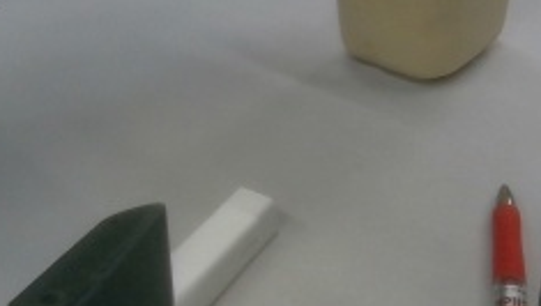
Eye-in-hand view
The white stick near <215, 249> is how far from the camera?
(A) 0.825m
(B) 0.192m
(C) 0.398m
(B)
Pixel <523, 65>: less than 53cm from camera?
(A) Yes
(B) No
(A)
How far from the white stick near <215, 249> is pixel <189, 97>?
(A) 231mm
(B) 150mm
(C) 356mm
(B)
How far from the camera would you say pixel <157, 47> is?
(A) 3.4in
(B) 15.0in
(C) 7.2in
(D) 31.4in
(B)
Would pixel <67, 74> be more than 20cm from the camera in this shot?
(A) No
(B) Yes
(B)
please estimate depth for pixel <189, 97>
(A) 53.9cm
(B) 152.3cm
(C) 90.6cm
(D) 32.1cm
(D)
